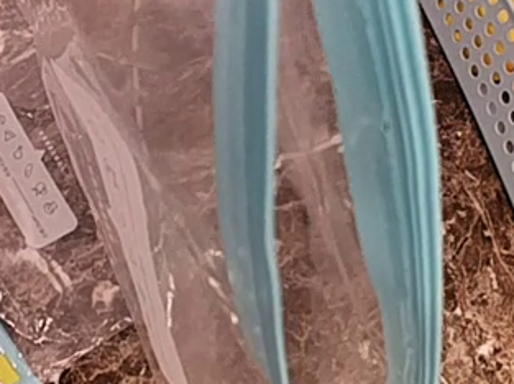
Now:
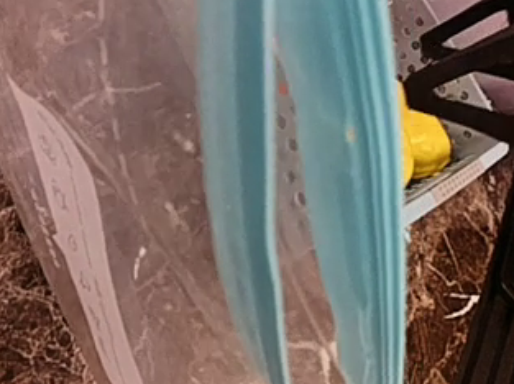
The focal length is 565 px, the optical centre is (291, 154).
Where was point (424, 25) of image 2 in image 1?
out of view
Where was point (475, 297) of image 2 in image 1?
out of view
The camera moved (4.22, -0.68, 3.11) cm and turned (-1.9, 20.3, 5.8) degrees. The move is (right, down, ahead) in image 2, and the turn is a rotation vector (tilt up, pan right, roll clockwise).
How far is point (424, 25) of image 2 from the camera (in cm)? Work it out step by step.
Match in image 1: out of view, so can't triangulate
Depth by eye ≈ 46.6 cm
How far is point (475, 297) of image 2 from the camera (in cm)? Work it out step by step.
Match in image 1: out of view, so can't triangulate
Depth by eye ≈ 46.5 cm
